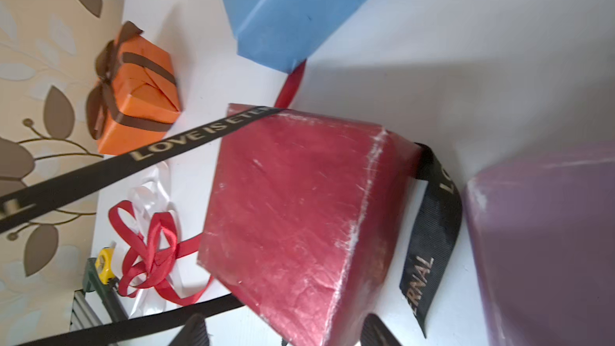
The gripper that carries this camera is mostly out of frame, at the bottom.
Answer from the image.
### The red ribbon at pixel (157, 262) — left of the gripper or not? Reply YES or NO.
YES

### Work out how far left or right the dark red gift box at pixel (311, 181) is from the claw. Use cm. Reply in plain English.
The side offset from the fingertips to the dark red gift box at pixel (311, 181) works out to 1.8 cm right.

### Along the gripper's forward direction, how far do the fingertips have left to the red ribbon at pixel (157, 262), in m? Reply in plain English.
Along the tool axis, the red ribbon at pixel (157, 262) sits beyond the tool tip by 0.259 m.

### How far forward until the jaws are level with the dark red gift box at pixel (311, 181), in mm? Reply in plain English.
Only counting the approach direction, the dark red gift box at pixel (311, 181) is forward of the fingertip plane by 80 mm.

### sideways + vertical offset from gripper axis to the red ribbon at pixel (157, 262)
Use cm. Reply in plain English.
To center the red ribbon at pixel (157, 262) on the tool axis, the gripper moves 19.9 cm left and 21.1 cm down.

